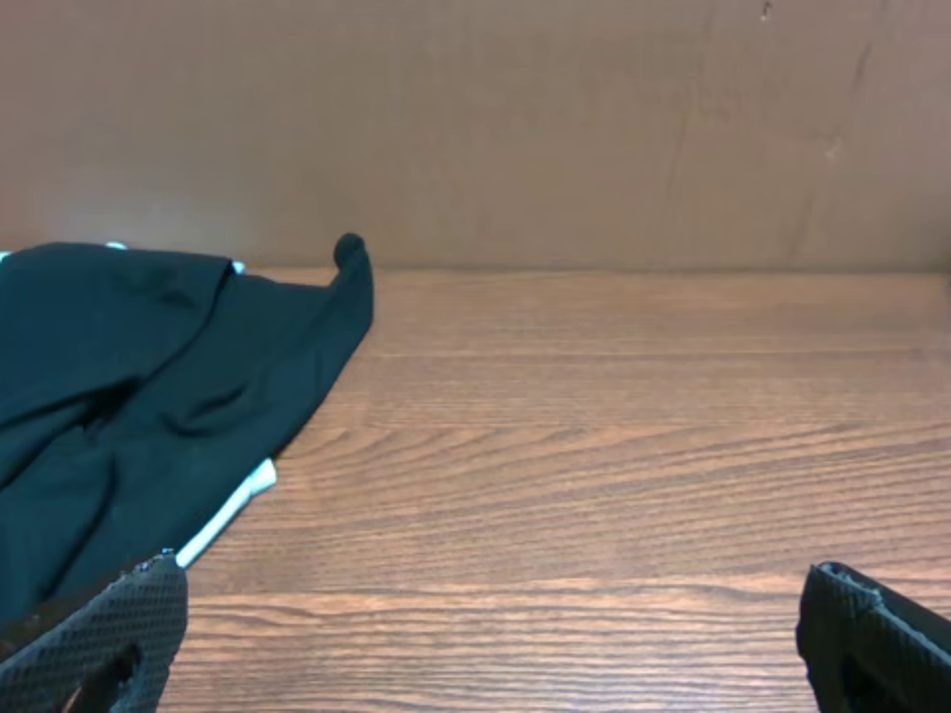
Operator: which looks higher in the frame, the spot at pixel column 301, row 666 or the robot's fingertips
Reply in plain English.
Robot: The robot's fingertips are higher in the frame.
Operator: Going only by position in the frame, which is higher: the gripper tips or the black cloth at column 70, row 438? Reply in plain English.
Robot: The black cloth at column 70, row 438 is higher in the frame.
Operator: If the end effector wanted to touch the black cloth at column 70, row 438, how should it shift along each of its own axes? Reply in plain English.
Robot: The hand-frame displacement from the fingertips to the black cloth at column 70, row 438 is 21.8 cm left, 10.8 cm down and 20.3 cm forward.
